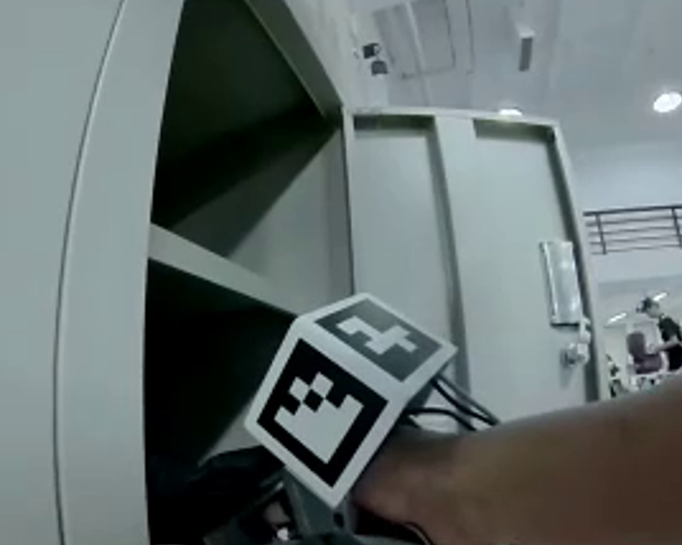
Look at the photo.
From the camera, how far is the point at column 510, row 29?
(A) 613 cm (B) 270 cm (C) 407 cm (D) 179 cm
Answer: C
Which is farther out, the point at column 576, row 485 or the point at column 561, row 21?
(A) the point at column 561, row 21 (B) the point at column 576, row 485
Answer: A
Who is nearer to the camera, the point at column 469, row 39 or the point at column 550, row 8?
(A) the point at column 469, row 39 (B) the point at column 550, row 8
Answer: B
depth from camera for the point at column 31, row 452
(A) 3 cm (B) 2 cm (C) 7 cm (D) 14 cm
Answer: C
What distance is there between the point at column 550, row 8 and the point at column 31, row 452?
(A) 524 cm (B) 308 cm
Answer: A
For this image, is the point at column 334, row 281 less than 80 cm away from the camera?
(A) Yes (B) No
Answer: A
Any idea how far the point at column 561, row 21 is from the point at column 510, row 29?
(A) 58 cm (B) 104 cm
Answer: A
